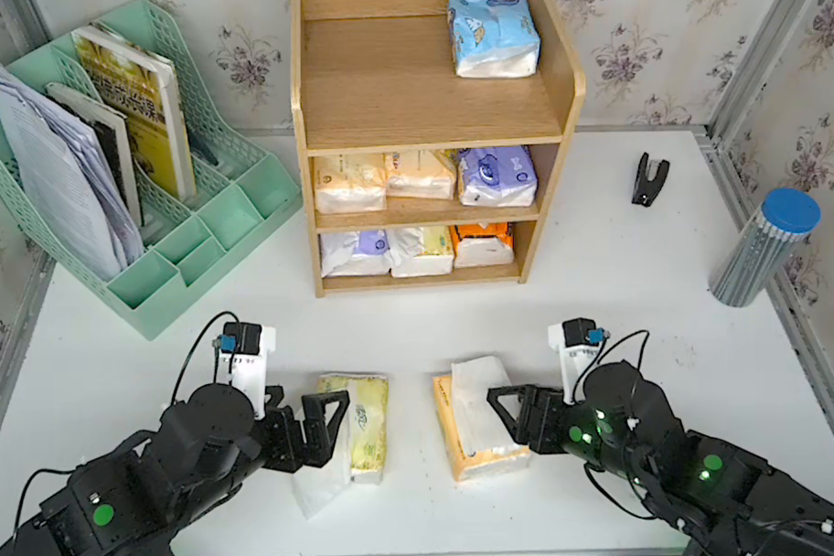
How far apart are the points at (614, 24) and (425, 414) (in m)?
0.70
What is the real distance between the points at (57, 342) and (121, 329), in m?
0.09
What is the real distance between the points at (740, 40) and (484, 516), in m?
0.87
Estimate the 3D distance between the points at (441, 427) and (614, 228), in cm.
46.2
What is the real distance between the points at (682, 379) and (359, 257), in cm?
48.6
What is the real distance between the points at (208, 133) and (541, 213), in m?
0.61
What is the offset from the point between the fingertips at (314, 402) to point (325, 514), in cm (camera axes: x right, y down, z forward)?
0.6, 15.8, 7.0
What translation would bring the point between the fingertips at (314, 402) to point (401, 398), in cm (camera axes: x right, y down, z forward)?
10.3, 4.0, 14.8
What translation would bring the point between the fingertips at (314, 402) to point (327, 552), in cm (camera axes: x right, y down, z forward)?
1.2, 19.3, 4.7
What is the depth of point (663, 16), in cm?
110.0
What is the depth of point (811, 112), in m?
1.01
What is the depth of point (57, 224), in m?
0.99
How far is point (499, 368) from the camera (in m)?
0.88
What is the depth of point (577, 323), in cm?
73.8
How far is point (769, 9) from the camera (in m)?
1.07
